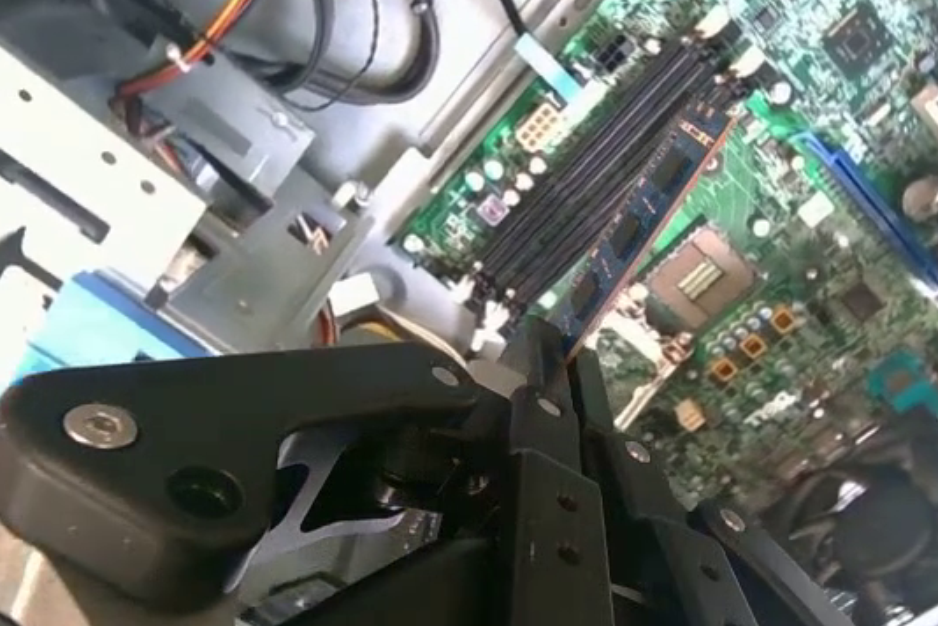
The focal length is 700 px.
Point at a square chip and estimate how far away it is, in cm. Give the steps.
Location: (858, 41)
Opposite edges: (840, 21), (879, 60)
Apparent size = sqrt((879 - 840)**2 + (60 - 21)**2) = 55 px
Real size ~ 2.3 cm
Depth = focal length * real size / apparent size = 700 * 2.3 / 55 = 29.3 cm
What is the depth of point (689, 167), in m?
0.141
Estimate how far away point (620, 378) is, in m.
0.360
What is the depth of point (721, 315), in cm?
34.2
